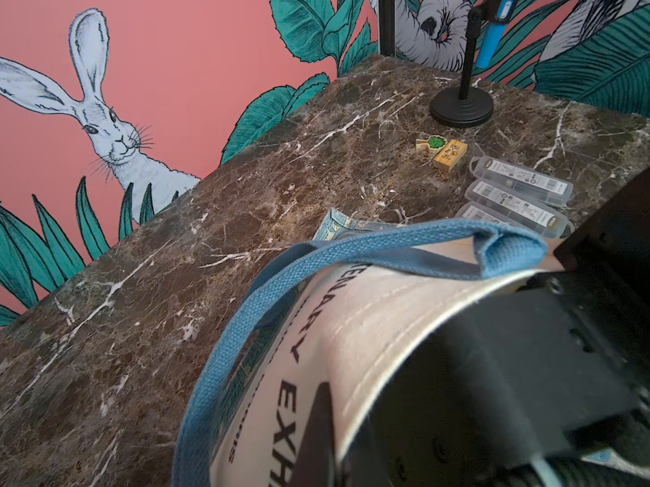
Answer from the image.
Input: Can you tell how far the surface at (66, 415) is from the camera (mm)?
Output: 393 mm
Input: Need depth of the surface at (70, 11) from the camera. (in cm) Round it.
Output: 38 cm
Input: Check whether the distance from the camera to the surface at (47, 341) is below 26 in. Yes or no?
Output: Yes
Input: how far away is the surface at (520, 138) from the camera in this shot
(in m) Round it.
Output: 0.51 m
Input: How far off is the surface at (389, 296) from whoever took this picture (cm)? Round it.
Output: 10 cm
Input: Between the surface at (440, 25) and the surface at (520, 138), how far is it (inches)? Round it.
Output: 16 in
